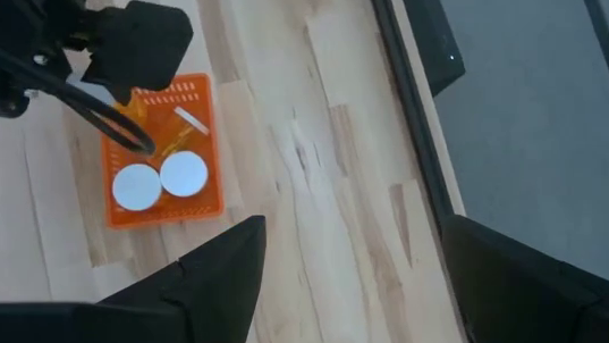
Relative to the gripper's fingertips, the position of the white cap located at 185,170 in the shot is higher.
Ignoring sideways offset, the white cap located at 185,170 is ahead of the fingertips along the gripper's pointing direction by 0.245 m.
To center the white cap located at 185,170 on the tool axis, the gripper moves 0.144 m left and 0.078 m down.
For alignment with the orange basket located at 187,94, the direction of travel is left.
